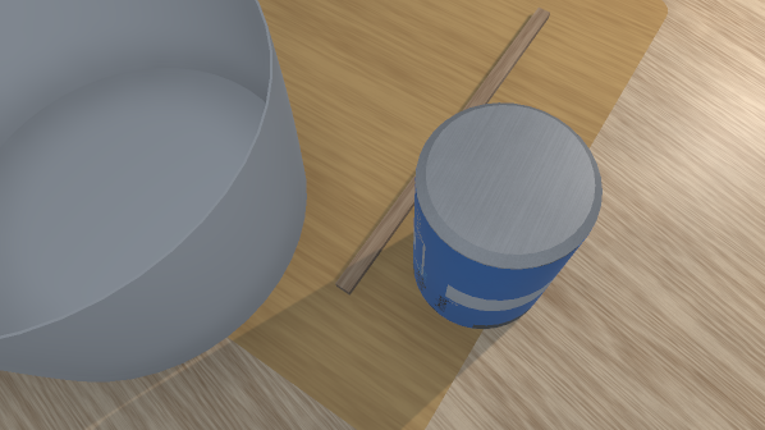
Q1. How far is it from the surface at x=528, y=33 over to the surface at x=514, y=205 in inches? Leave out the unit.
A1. 8.3

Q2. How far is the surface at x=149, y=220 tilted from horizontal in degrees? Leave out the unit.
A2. 0

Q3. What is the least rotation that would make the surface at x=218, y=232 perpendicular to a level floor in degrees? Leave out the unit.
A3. 1

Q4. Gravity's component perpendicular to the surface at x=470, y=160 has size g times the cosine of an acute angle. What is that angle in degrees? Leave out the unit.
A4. 0

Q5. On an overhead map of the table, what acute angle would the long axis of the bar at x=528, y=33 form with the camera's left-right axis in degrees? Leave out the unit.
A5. 56

